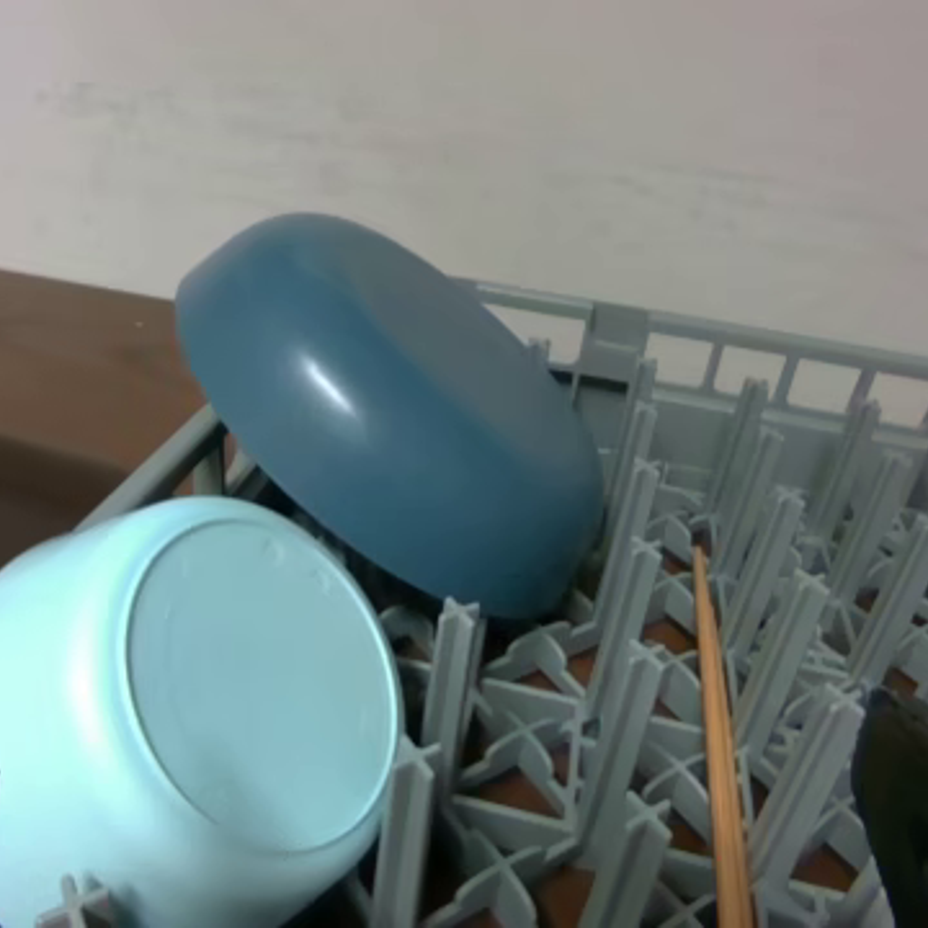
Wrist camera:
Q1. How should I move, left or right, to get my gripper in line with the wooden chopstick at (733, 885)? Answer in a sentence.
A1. To line up with the wooden chopstick at (733, 885), the gripper must shift right.

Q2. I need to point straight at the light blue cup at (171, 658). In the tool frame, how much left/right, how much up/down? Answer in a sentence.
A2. The sideways and vertical offset from the gripper's axis to the light blue cup at (171, 658) is 57 mm to the left and 44 mm down.

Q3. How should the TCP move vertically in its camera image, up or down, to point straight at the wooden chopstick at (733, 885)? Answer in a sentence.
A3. In the gripper's camera frame, the direction toward the wooden chopstick at (733, 885) is down.

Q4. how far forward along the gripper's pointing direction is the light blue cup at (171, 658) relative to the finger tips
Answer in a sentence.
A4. The gripper's remaining advance to be level with the light blue cup at (171, 658) is 75 mm.

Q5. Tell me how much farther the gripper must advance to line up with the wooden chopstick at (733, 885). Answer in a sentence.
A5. The forward distance from the fingertips along the approach axis to the wooden chopstick at (733, 885) is 103 mm.

